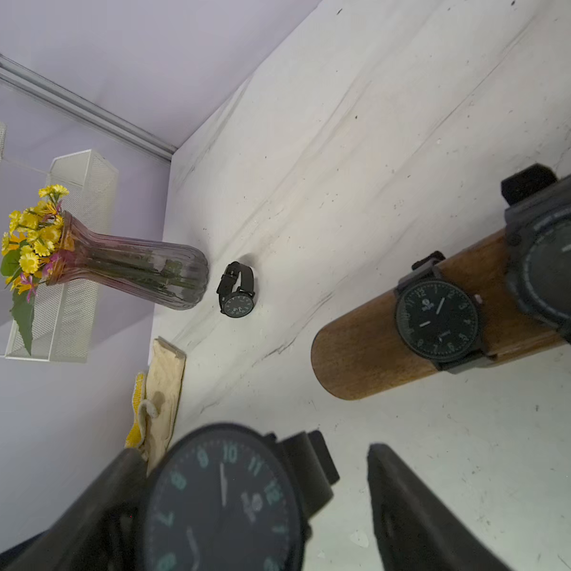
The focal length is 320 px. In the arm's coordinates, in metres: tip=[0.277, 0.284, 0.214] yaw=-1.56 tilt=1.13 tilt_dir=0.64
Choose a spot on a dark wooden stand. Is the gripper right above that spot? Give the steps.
Dark wooden stand: pixel (362, 359)
Where the gripper would land: (488, 433)
Gap right in the image ≈ -0.035 m
Gap up in the image ≈ 0.040 m
Image right, in the arm's axes = (cos(yaw), sin(yaw)) = (cos(-1.56), sin(-1.56)) = (0.011, -1.000)
Image up, in the arm's axes = (-sin(yaw), cos(yaw)) = (1.000, 0.011)
Move = gap right * image right + gap up * image up = -0.035 * (0.011, -1.000) + 0.040 * (1.000, 0.011) = (0.040, 0.035) m
New position = tip + move = (0.277, 0.284) + (0.040, 0.035) = (0.317, 0.319) m
Distance to move = sqrt(0.040^2 + 0.035^2) = 0.053 m
Lined up (within 0.02 m)? 0.053 >= 0.02, so no
